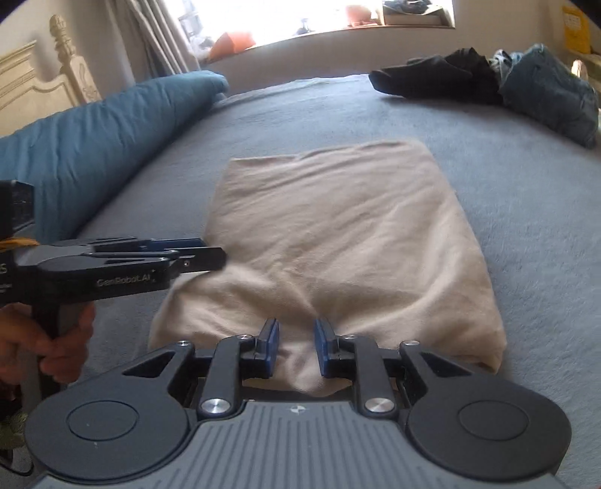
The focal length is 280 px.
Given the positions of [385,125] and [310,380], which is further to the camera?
[385,125]

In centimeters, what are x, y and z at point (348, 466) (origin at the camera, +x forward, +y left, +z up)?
(3.9, -0.9, -3.7)

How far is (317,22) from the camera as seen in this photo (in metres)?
1.50

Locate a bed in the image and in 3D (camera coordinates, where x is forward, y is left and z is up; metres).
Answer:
[338, 113], at (0.473, -0.076, 0.272)

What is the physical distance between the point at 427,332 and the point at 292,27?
2.25 m

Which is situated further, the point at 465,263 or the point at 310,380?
the point at 465,263

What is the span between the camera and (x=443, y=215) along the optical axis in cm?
19.8

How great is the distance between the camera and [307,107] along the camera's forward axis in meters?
0.54

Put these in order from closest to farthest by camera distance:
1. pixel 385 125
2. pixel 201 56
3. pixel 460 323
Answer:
pixel 460 323 < pixel 385 125 < pixel 201 56

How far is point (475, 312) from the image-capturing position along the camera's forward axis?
0.14 metres

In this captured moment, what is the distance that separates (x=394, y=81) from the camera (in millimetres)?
468

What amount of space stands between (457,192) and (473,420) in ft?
0.87

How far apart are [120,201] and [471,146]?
1.994 ft

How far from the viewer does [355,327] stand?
0.499 ft

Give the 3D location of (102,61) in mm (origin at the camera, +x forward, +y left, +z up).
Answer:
(929, 1037, 1042)

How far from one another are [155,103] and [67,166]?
0.928 feet

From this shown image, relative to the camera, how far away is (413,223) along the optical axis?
0.655 ft

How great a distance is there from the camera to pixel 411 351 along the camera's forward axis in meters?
0.08
